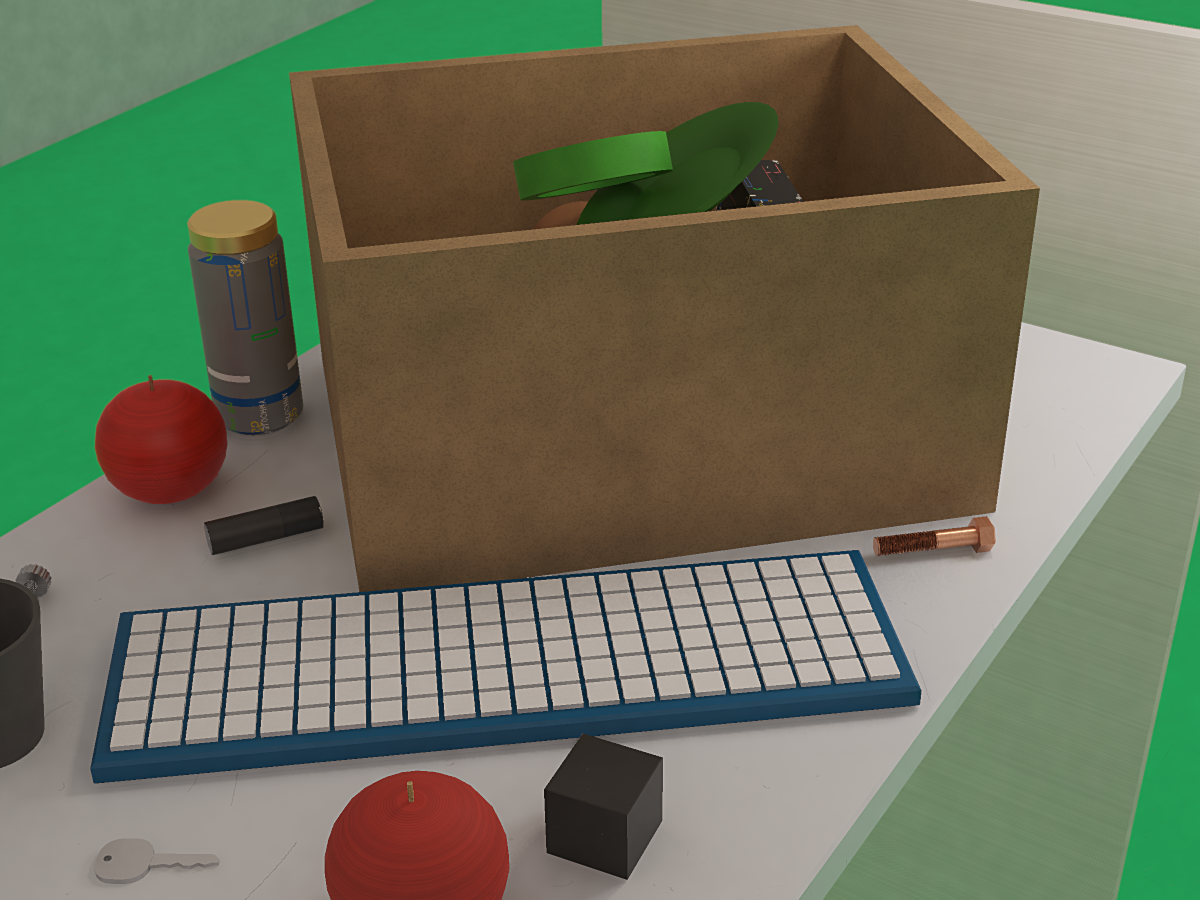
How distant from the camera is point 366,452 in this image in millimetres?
930

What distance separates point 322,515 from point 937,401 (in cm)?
38.2

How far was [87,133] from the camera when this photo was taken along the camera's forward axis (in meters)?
4.15

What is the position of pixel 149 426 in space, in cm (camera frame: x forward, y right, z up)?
(102.6, -27.7, 1.4)

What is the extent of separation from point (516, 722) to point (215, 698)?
161 millimetres

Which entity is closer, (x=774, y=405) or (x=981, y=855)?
(x=774, y=405)

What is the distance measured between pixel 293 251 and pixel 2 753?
277.8cm

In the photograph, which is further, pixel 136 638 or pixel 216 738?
pixel 136 638

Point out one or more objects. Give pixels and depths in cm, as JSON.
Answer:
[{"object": "plate", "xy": [696, 166], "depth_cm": 107.4}]

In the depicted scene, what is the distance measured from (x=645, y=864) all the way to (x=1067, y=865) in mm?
951

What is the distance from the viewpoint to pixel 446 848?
71.9 centimetres

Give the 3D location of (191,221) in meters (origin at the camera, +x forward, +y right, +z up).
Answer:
(1.077, -0.264, 0.148)

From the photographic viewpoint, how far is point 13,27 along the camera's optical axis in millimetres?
3899

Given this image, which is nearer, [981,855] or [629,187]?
[629,187]

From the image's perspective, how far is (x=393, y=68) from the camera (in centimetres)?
111.8

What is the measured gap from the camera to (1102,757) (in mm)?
1540

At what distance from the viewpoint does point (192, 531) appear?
104.5 cm

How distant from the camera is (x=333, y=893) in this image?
732 millimetres
